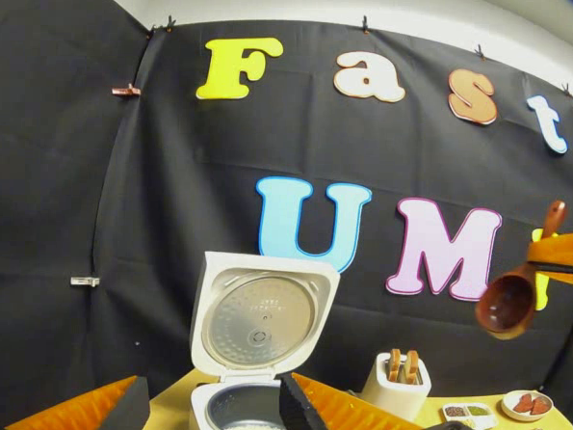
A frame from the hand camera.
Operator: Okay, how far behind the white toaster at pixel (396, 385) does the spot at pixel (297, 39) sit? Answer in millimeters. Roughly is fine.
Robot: ~500 mm.
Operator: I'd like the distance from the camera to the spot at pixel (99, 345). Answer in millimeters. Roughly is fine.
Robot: ~814 mm.
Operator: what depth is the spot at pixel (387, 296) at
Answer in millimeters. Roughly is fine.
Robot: ~840 mm.
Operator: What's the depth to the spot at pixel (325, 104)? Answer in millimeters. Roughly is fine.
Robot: ~943 mm.
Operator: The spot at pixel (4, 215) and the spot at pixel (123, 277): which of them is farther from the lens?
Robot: The spot at pixel (123, 277).
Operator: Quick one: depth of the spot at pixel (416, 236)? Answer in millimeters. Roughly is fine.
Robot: ~856 mm.
